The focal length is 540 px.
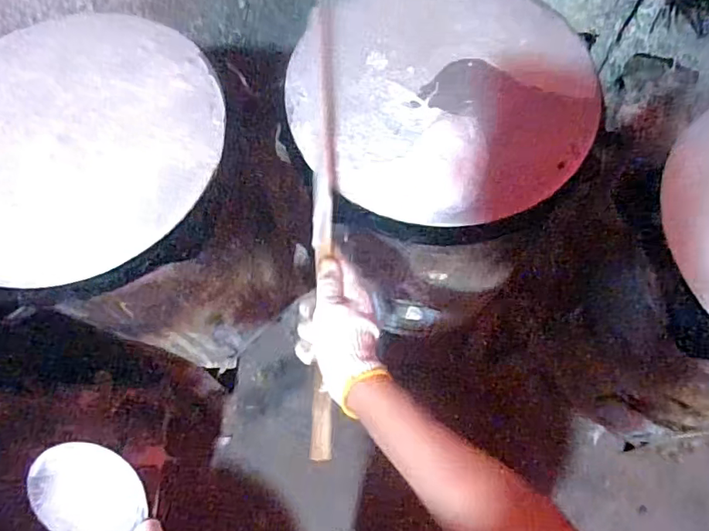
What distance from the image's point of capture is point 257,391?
1.30m

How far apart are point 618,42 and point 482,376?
0.66 m

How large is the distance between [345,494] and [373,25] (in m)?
0.99

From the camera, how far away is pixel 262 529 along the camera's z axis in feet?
4.03

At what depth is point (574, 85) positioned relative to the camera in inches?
24.68

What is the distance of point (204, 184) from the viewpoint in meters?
0.60

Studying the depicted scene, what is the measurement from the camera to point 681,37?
901 millimetres

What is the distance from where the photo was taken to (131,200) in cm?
60.1

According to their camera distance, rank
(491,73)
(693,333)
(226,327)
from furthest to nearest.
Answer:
(226,327), (491,73), (693,333)

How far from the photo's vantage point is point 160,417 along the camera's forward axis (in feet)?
3.19

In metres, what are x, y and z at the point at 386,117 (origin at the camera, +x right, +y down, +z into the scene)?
(0.037, -0.174, 0.625)

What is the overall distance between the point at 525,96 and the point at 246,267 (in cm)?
46.8

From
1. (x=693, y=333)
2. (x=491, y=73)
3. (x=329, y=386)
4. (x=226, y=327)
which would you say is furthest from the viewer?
(x=226, y=327)

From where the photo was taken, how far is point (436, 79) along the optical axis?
641mm

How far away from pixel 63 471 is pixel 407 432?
274mm

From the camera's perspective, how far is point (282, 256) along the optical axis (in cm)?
92.6

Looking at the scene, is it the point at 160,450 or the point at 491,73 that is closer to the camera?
the point at 491,73

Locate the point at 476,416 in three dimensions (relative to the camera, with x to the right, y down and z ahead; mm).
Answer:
(226, 279, 1003)

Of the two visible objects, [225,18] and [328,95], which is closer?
[328,95]

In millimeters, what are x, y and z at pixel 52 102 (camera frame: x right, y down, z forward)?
(-366, -198, 653)

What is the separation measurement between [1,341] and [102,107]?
31.8 centimetres

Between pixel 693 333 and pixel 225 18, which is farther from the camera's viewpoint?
pixel 225 18

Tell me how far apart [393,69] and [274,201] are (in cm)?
33.7
